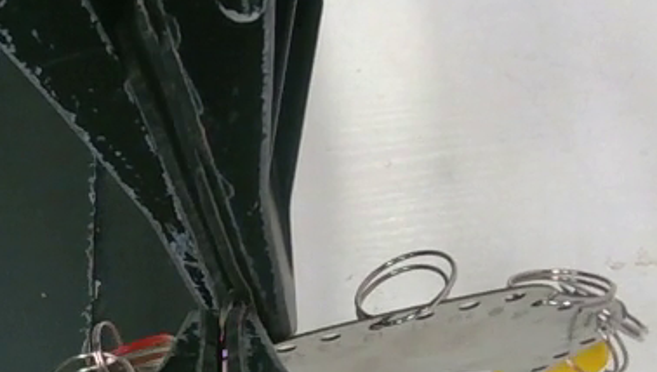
The point at (590, 207) lies at roughly 36 cm from the camera.
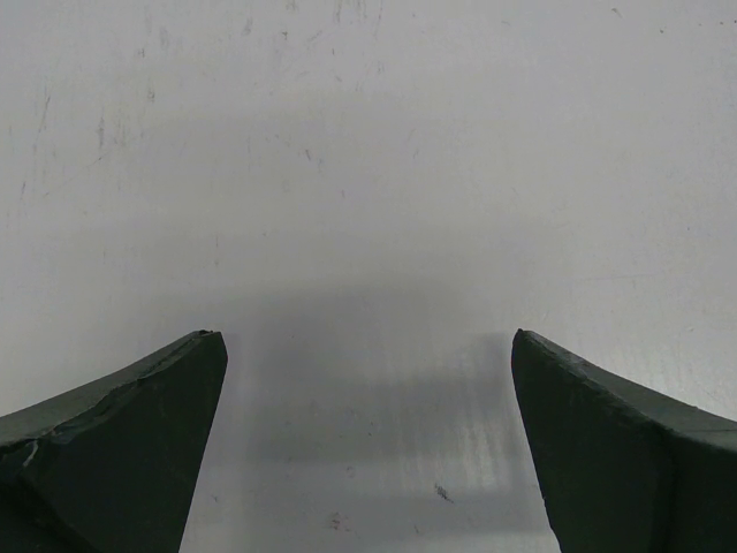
The point at (549, 251) lies at roughly 17 cm from the camera.
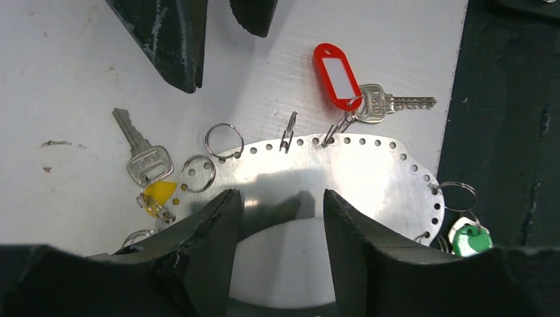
The point at (485, 183) lies at roughly 18 cm from the camera.
